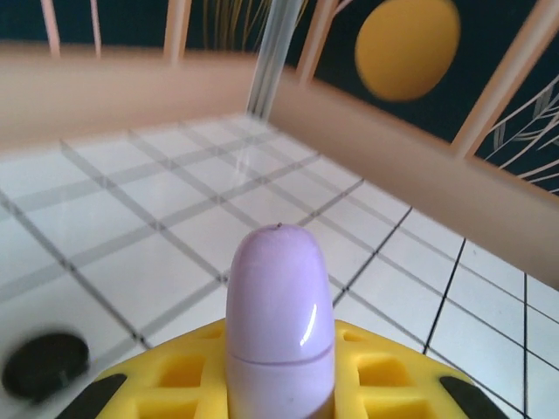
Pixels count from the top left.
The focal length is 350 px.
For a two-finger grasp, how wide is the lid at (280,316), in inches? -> It measures about 0.8 in.
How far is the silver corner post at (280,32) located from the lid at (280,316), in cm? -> Roughly 76.3 cm in a straight line.
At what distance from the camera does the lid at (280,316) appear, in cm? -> It's 5.9 cm away.
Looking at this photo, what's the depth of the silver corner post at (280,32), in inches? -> The camera is 28.1 in from the silver corner post at (280,32).
